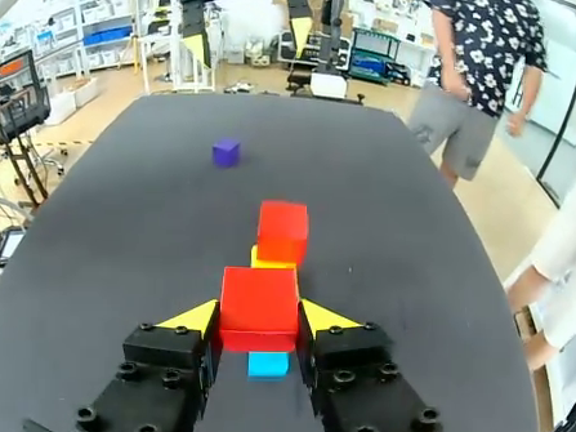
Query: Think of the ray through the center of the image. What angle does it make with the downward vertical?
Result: ~45 deg
